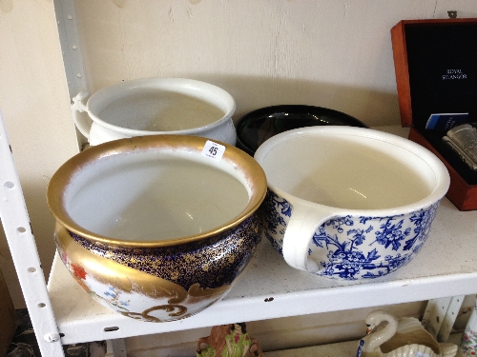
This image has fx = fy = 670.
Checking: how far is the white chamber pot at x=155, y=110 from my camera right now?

Its depth is about 1044 millimetres.

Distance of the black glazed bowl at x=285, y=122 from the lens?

Roughly 1106 millimetres.

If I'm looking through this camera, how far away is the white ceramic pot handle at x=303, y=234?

Roughly 765 millimetres from the viewpoint.

